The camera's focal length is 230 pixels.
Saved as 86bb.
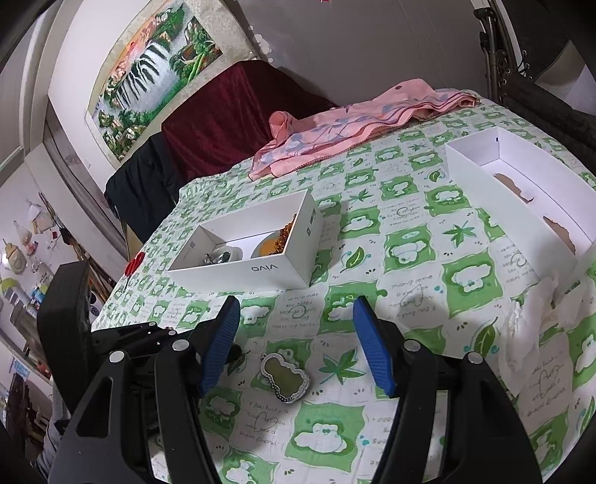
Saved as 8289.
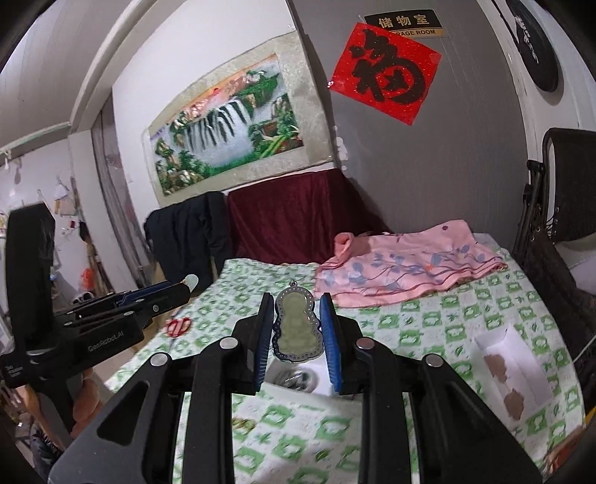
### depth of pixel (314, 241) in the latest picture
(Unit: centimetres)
About 73.2 centimeters.

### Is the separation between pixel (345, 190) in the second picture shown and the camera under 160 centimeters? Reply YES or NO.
YES

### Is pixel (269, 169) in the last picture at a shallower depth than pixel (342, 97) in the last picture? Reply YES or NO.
NO

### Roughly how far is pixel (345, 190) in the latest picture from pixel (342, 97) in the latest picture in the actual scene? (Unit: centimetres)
My estimate is 35.8 centimeters.

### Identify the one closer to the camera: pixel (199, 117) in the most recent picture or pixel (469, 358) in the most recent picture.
Pixel (469, 358) in the most recent picture, it seems.

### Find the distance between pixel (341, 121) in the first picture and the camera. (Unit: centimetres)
Somewhere near 49.6 centimeters.

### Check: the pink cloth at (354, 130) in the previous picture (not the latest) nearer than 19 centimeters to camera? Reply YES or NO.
NO

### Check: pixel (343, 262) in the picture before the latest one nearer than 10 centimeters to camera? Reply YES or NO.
NO

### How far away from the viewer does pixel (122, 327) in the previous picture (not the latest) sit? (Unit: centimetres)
16.5 centimeters from the camera.

